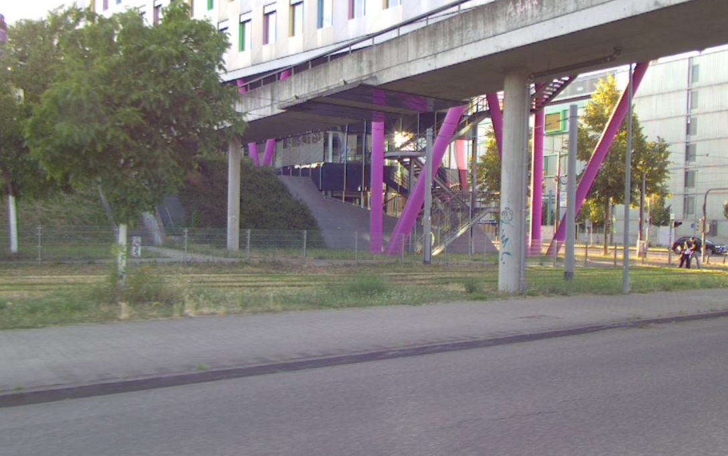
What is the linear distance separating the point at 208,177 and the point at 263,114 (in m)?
14.8

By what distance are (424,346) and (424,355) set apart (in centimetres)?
80

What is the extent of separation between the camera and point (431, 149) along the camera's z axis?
1398 inches

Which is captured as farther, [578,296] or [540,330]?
[578,296]

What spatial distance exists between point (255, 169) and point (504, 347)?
3500 centimetres

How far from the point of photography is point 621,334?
447 inches

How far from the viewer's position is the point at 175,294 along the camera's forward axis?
12.7 m

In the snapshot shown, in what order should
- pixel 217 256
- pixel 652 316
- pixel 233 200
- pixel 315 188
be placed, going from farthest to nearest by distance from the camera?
pixel 315 188 > pixel 233 200 > pixel 217 256 > pixel 652 316

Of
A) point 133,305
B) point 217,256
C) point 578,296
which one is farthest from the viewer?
point 217,256

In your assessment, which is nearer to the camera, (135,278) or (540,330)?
(540,330)

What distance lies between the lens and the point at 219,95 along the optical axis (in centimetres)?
1287

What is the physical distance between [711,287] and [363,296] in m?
13.2

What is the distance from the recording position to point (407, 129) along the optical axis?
40952 millimetres

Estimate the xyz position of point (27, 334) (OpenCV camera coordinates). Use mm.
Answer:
(-4398, 1331, 8241)

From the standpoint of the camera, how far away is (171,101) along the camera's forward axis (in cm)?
1137

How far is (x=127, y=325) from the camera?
30.2 ft

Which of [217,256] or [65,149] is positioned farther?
[217,256]

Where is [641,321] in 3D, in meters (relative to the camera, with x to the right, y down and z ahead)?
(5.48, 1.79, 13.46)

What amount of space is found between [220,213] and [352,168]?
1145cm

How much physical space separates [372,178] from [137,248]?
52.1 ft

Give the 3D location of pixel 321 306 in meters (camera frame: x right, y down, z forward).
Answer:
(-0.82, 1.42, 12.37)

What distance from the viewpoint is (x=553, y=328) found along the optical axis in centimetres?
1173

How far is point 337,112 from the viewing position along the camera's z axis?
1050 inches
